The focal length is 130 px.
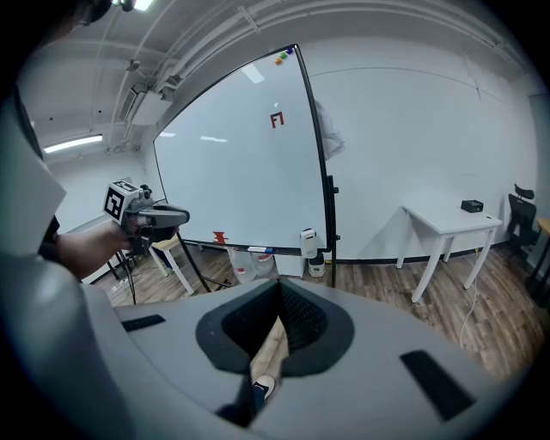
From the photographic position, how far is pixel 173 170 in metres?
0.759

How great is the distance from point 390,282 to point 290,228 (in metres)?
1.430

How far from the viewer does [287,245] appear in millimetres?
621

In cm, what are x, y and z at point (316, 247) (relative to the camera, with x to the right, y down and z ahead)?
(17.1, 13.1, 54.0)

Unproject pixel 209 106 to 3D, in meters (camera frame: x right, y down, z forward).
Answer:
(-0.348, -0.569, 0.501)

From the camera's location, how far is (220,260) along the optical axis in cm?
211.9

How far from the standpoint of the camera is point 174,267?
1275 millimetres

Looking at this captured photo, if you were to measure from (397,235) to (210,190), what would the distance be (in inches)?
72.98

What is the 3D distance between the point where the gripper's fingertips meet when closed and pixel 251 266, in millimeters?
1618

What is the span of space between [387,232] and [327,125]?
1.420 metres

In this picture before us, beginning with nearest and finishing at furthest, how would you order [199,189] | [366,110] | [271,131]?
[271,131] → [199,189] → [366,110]

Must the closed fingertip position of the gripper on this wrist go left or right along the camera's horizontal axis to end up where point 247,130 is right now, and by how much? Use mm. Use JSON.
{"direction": "left", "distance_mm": 122}

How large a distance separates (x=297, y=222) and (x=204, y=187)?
0.561 m

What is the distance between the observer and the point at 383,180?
105.9 centimetres

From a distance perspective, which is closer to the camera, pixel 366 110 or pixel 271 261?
pixel 366 110

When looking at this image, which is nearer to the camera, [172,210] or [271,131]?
[172,210]

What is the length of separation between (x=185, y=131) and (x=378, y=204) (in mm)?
1757

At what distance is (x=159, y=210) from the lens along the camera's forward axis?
0.718ft

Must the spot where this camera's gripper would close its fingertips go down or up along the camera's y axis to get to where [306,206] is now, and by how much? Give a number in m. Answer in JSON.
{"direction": "up", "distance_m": 0.095}

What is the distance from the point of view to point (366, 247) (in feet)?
4.436

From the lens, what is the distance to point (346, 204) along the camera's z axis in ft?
4.203

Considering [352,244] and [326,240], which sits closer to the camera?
[326,240]

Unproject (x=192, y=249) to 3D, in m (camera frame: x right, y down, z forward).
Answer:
(-1.957, 0.764, 2.666)

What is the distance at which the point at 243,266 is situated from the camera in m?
1.500

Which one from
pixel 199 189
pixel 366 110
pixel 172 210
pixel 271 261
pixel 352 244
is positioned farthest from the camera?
pixel 271 261

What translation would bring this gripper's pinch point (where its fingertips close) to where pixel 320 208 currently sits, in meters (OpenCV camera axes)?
(0.183, -0.087, 0.399)
